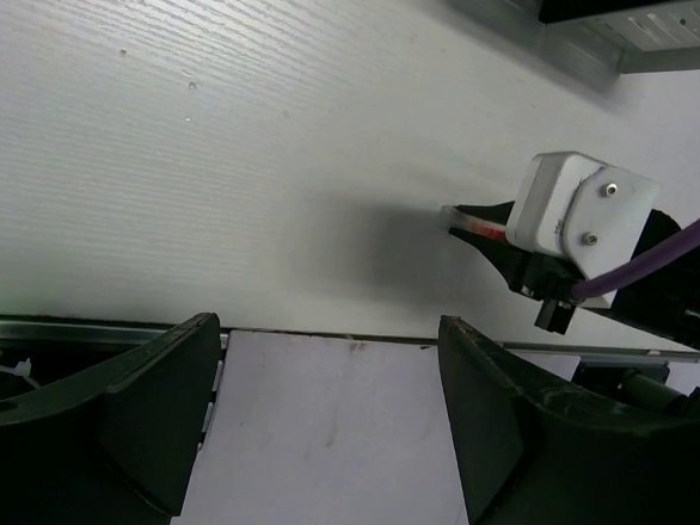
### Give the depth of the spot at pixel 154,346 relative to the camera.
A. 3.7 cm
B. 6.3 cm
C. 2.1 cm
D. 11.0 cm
D. 11.0 cm

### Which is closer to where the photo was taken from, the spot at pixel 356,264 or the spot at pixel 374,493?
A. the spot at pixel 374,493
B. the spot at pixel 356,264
B. the spot at pixel 356,264

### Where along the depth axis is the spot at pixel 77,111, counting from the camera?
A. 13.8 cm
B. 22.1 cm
B. 22.1 cm

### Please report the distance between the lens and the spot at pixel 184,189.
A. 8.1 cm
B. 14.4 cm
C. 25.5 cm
C. 25.5 cm

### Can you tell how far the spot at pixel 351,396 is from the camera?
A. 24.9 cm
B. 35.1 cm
B. 35.1 cm

